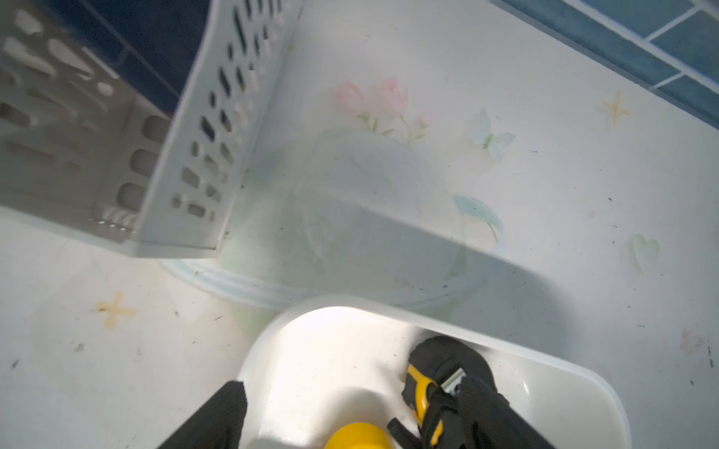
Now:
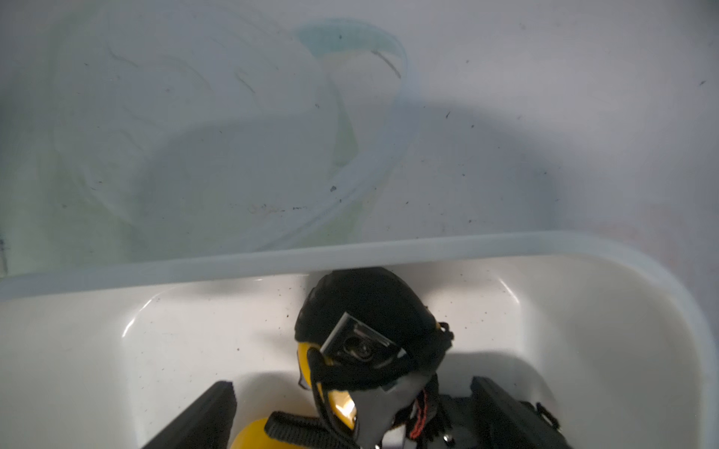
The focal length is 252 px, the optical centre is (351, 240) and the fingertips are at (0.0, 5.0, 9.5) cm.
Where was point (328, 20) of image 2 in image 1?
[472, 198]
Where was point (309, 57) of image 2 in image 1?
[456, 211]
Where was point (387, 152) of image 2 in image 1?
[479, 278]
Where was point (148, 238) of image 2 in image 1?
[327, 271]
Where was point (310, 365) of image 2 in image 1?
[427, 394]
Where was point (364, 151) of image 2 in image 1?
[468, 272]
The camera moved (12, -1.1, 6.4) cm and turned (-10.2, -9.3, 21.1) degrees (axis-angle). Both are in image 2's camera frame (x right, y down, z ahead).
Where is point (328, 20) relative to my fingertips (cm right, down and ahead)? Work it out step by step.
Match in image 1: (472, 198)
Lens distortion: small
With the camera's turn undone = (472, 198) rotated by (10.2, 9.3, -21.1) degrees = (500, 87)
Shift in x = 500 - 328 = 172 px
Pixels from centre = 500 - 351 = 149 px
Depth = (focal length * move right - pixels from centre * move ahead) / shift = (252 * 12 - 149 * 6.4) / 172 = (3024 - 953.6) / 172 = 2070.4 / 172 = 12.0 cm
Right of the camera ~ -1.1 cm
Down from the camera ~ -9.8 cm
From the fingertips = (right, down, depth) - fingertips = (-1.1, -9.8, 12.0) - (0.0, 5.0, 9.5) = (-1.1, -14.8, 2.5) cm
Would the fingertips close on that exact spot? no
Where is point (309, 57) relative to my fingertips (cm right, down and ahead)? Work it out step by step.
Match in image 1: (456, 211)
Lens distortion: small
With the camera's turn undone = (456, 211) rotated by (10.2, 9.3, -21.1) degrees = (485, 111)
Shift in x = 485 - 309 = 176 px
Pixels from centre = 485 - 351 = 134 px
Depth = (focal length * move right - pixels from centre * move ahead) / shift = (252 * 12 - 134 * 6.4) / 176 = (3024 - 857.6) / 176 = 2166.4 / 176 = 12.3 cm
Right of the camera ~ -2.1 cm
Down from the camera ~ -8.4 cm
From the fingertips = (right, down, depth) - fingertips = (-2.1, -8.4, 12.3) - (0.0, 5.0, 9.5) = (-2.1, -13.4, 2.8) cm
Would the fingertips close on that exact spot? no
